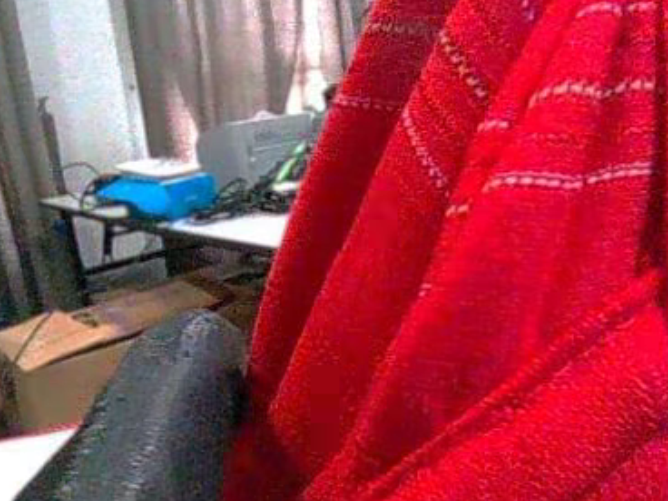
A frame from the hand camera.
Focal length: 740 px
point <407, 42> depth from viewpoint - 9.1 cm.
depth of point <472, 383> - 7.2 cm.
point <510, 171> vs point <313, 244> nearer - Point <510, 171>.
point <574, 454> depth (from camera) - 6.1 cm.
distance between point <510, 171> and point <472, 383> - 2.1 cm.
